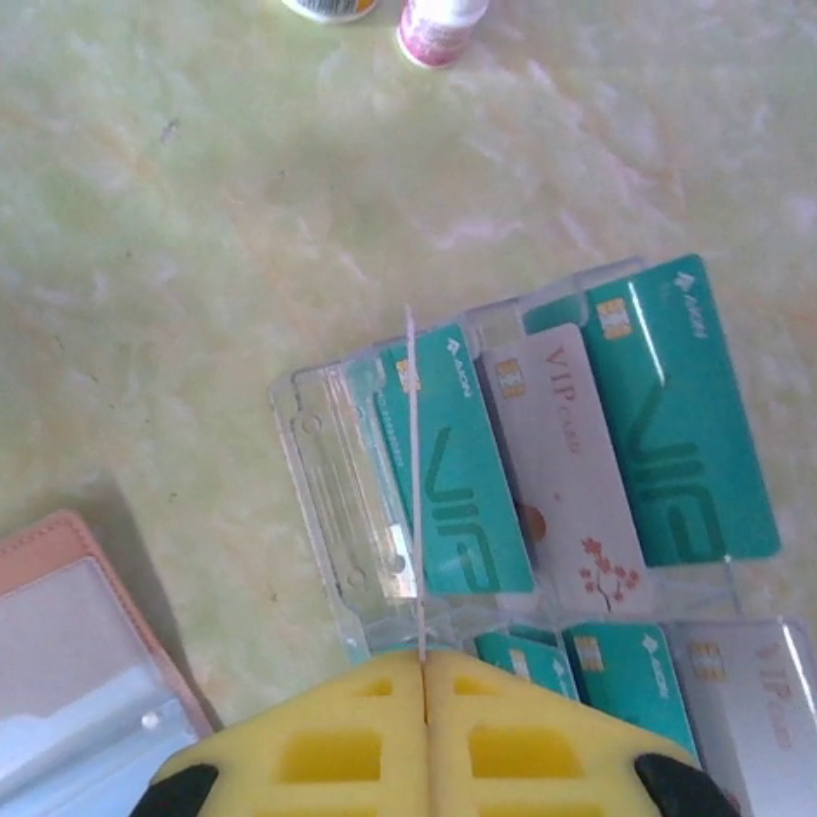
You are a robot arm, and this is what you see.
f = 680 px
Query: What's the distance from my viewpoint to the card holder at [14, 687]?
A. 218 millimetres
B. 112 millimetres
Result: A
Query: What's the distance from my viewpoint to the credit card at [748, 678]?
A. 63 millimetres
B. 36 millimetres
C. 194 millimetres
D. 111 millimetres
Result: C
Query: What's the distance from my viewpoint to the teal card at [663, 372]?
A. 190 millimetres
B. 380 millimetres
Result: A
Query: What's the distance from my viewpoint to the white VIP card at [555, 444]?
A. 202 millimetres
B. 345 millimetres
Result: A
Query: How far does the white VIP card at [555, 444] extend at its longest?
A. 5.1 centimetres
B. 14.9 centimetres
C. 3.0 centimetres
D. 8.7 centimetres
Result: D
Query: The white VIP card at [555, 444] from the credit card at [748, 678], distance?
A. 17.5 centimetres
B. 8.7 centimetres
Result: B
